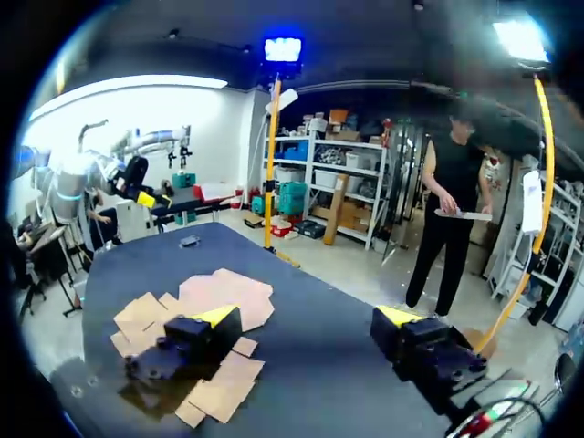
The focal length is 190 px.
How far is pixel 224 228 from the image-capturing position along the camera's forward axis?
2.775ft

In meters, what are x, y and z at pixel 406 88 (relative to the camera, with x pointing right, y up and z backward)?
(1.520, 2.185, -1.946)

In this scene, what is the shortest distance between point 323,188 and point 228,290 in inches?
98.16

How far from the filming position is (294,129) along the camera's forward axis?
340.9 centimetres

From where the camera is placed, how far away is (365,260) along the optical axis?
7.301 feet

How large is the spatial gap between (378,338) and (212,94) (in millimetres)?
3859

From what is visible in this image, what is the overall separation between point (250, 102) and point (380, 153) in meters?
2.612

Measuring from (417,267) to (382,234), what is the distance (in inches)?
47.66

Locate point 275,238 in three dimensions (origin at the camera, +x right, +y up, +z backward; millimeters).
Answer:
(-408, -58, -2560)

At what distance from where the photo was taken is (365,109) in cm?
257.8

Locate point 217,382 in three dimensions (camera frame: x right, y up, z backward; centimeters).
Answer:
(-14.7, -24.9, -22.3)

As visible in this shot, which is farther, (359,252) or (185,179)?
(359,252)

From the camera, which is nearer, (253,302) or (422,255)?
(253,302)

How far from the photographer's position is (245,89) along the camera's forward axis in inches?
111.85

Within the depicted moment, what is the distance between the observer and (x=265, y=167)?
349.1 centimetres

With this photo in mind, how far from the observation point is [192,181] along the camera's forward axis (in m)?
1.947

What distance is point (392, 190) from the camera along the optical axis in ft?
7.867

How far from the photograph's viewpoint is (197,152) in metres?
2.701

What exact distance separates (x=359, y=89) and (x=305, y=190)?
81.31 inches

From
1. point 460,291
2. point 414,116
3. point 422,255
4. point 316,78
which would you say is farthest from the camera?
point 316,78

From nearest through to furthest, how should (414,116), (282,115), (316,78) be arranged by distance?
(414,116)
(316,78)
(282,115)

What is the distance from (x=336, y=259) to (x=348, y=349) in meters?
1.881
